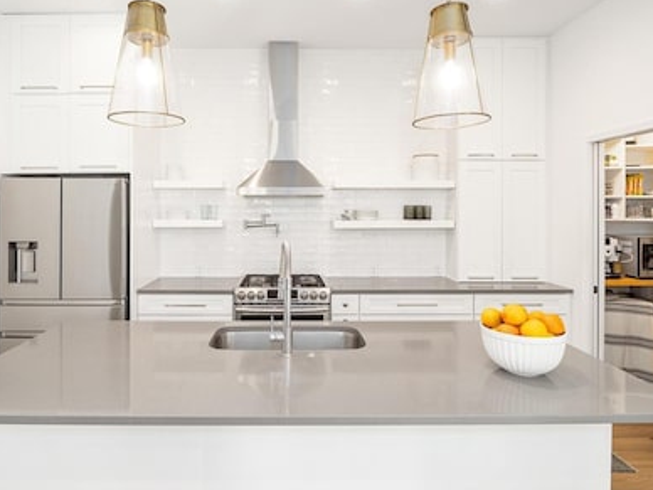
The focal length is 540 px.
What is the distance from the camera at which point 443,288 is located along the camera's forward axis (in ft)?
13.8

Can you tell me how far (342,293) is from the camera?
4.08 meters

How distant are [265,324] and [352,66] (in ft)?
9.50

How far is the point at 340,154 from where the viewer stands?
474 cm

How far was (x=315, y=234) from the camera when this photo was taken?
4.72 meters

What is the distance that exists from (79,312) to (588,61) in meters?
4.01

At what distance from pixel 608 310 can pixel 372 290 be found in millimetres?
2058

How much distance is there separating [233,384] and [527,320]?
1007 mm

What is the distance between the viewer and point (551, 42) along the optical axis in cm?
440

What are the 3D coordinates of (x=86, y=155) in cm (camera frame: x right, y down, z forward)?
(-175, -65, 378)

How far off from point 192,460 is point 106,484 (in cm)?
27

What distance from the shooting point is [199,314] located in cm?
402

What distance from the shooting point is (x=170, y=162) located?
4.61 m

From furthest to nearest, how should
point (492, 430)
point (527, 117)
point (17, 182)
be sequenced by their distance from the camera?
1. point (527, 117)
2. point (17, 182)
3. point (492, 430)

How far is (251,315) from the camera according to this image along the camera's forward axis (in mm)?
3938

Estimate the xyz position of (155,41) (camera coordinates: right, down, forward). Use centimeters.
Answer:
(-61, -73, 184)

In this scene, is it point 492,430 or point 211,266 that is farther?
point 211,266

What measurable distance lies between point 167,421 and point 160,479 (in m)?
0.35

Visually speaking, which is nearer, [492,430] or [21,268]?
[492,430]

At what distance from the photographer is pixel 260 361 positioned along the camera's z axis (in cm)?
204

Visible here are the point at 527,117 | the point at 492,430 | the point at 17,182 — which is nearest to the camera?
the point at 492,430

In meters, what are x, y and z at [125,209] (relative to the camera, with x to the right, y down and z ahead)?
(-1.44, -0.25, 3.74)

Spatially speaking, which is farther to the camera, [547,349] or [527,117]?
[527,117]
